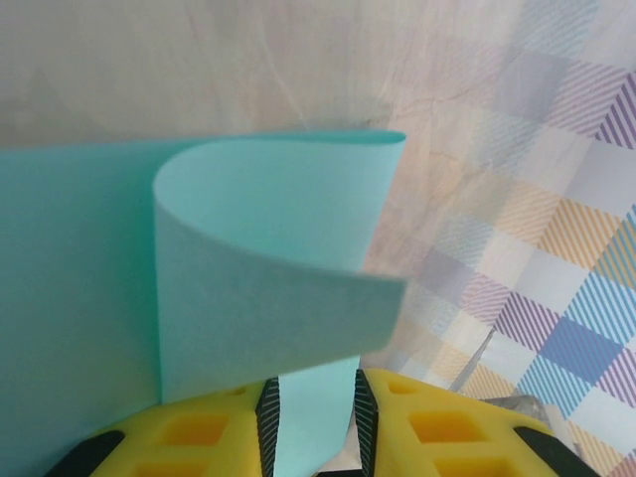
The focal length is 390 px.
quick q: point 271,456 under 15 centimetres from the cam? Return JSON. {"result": true}
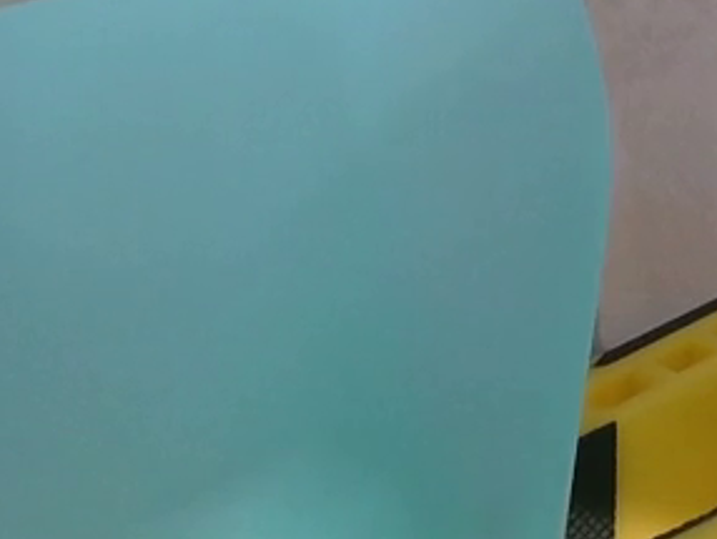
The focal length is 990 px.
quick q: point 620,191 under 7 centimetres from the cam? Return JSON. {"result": false}
